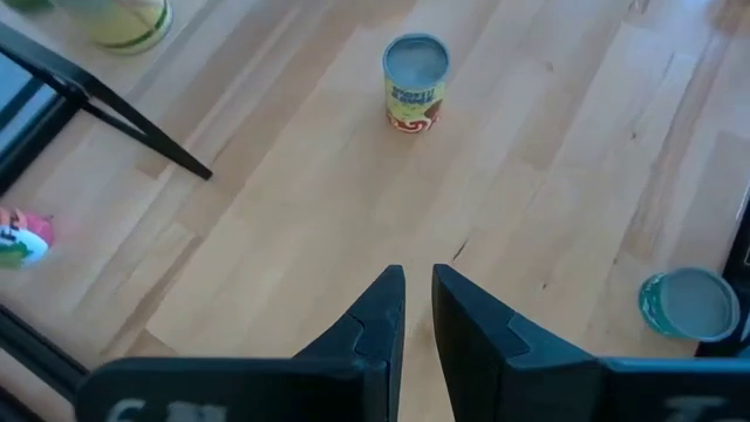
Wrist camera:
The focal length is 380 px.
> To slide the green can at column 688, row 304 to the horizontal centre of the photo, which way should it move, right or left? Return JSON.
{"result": "left"}
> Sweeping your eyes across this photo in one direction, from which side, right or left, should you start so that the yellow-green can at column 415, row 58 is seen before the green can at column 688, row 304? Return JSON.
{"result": "left"}
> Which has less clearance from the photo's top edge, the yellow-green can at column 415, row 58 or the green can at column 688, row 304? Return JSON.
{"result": "the yellow-green can"}
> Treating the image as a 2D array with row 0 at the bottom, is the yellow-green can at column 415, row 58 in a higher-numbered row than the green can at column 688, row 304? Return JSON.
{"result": "yes"}
